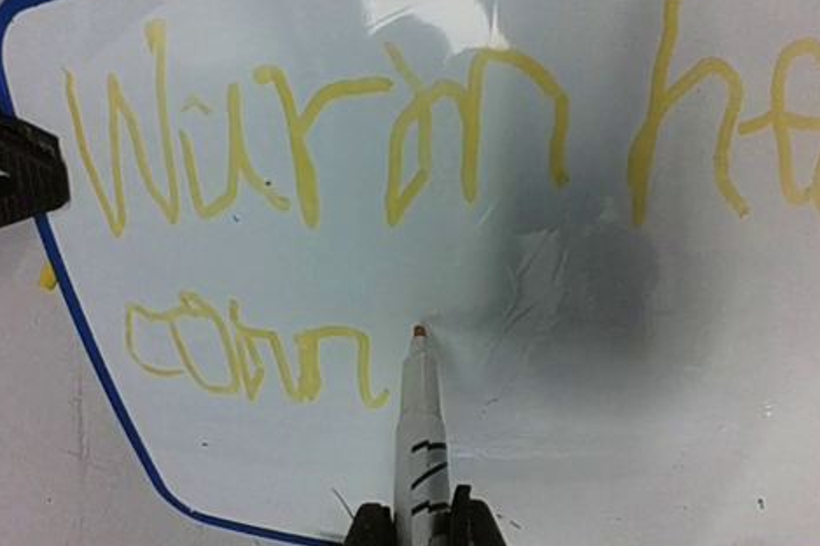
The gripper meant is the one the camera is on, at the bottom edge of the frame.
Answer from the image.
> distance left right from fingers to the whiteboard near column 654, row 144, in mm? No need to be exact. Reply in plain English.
Should be 47mm to the right.
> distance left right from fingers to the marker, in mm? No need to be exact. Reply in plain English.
Should be 2mm to the left.
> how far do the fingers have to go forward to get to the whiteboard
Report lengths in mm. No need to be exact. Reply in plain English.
Around 53mm to go.
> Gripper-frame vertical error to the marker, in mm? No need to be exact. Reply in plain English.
8mm up.
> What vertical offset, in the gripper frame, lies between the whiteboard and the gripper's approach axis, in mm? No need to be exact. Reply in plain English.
The whiteboard is 49mm up.
